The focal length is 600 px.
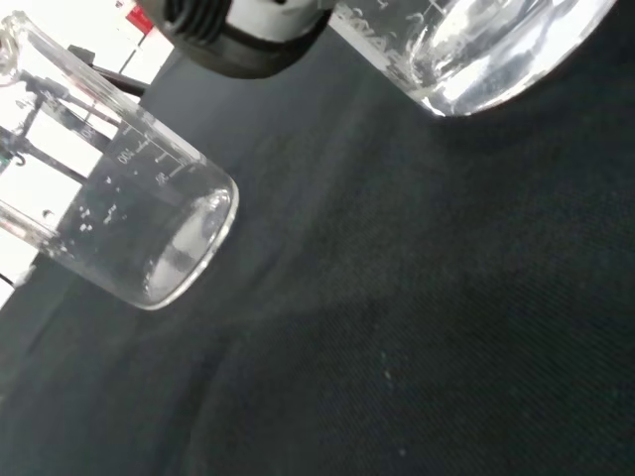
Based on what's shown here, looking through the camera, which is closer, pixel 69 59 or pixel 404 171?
pixel 404 171

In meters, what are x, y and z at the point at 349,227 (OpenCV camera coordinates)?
(0.008, -0.003, 0.155)

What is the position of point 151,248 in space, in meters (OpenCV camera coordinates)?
(-0.059, 0.003, 0.212)

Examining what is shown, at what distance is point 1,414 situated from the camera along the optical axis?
0.305 metres

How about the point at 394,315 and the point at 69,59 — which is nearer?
the point at 394,315

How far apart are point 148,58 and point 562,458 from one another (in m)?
5.688

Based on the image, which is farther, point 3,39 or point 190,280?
point 190,280

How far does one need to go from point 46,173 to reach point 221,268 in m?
0.062

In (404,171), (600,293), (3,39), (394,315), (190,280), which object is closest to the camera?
(600,293)

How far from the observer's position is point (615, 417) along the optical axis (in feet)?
0.252

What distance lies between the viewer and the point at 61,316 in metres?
0.333

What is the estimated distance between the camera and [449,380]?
0.330 ft

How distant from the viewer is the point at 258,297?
170 millimetres

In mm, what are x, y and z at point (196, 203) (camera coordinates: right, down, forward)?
(-44, -13, 219)

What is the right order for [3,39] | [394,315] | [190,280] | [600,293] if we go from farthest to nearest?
[190,280] > [3,39] > [394,315] > [600,293]

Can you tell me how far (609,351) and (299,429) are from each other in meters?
0.063

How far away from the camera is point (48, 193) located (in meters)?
0.195

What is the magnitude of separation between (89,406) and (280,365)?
0.111m

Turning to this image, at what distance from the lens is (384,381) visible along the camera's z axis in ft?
0.367

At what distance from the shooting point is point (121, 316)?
25.3 cm

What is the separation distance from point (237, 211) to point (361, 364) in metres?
0.118

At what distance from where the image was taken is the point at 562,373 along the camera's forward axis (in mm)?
86

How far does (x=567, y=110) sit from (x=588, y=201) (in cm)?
2.6
